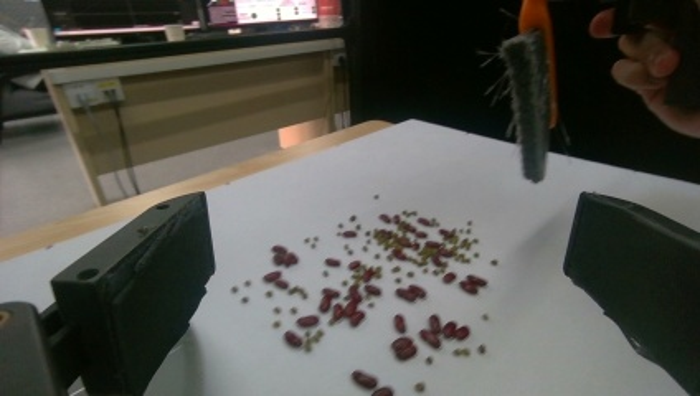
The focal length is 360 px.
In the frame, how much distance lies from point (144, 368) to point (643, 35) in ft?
1.138

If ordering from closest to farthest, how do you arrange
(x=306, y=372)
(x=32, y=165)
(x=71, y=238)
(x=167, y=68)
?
(x=306, y=372)
(x=71, y=238)
(x=167, y=68)
(x=32, y=165)

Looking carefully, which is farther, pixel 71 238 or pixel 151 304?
pixel 71 238

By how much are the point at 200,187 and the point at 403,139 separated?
33.7 cm

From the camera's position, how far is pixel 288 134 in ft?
5.945

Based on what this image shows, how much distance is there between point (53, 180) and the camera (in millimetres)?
2215

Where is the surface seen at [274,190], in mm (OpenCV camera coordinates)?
(-94, -8, 461)

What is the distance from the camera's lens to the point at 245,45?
119.9 centimetres

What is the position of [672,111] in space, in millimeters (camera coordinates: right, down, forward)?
(246, -65, 269)

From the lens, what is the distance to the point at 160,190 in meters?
0.512

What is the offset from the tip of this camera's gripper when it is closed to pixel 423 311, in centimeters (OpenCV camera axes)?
(4.7, 8.0, 15.9)

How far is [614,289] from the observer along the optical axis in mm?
78

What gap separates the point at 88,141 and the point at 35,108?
7.352 ft

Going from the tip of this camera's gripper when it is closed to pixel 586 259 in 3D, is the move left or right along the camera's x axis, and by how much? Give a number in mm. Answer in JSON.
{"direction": "right", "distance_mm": 47}

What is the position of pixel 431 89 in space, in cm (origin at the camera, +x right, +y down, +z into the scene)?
(28.7, -36.8, 122.5)

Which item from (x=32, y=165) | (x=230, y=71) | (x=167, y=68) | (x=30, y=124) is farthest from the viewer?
(x=30, y=124)

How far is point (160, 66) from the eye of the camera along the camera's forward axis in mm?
1367

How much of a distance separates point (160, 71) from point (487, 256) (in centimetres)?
145.3

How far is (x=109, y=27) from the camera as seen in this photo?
1.563m

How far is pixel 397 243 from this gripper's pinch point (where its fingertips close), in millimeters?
242

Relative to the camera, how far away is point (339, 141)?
0.671 meters

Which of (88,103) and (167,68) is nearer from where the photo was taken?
(88,103)

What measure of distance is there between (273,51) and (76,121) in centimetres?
80.6

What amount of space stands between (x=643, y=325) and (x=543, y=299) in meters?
0.233

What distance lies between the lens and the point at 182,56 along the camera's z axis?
140.1 cm

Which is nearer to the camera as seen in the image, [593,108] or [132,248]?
[132,248]

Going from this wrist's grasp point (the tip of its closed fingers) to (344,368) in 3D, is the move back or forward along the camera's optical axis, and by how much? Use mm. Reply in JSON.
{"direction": "forward", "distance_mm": 118}
